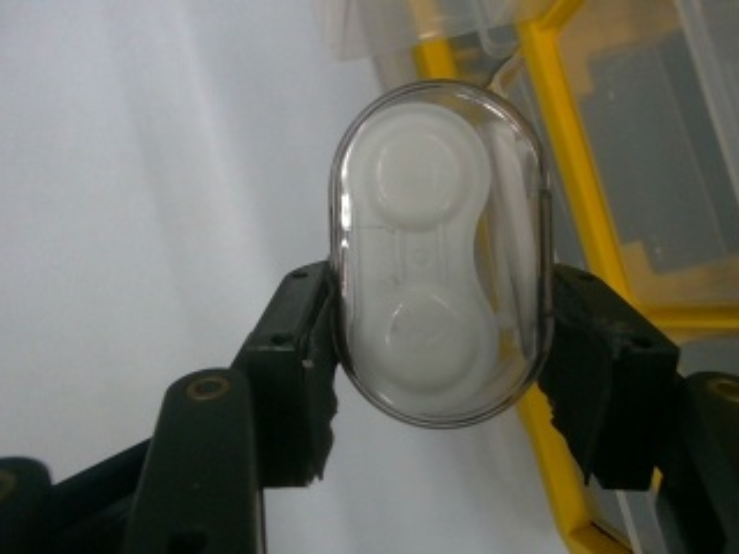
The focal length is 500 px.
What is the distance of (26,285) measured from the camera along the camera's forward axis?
27.7 centimetres

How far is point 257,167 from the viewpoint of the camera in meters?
0.299

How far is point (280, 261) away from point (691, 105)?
0.214 metres

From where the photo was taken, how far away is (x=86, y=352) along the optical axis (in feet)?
0.914

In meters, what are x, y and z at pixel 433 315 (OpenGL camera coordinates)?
(0.010, -0.006, -0.075)

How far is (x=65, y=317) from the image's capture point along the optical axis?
27.9 cm

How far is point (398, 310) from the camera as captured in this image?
0.075 meters

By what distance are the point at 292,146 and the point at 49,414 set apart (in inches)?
7.83

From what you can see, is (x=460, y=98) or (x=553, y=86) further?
(x=553, y=86)

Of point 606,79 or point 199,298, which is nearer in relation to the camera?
point 606,79

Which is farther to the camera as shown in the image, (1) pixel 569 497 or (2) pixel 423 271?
(1) pixel 569 497

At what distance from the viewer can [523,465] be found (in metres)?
0.304

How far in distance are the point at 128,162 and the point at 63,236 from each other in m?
0.054

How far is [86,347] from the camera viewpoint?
0.915ft

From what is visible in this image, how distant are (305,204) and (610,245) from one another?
17.3 centimetres

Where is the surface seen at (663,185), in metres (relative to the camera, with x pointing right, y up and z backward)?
(0.100, 0.031, -0.167)

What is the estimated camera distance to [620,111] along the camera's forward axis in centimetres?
17.5
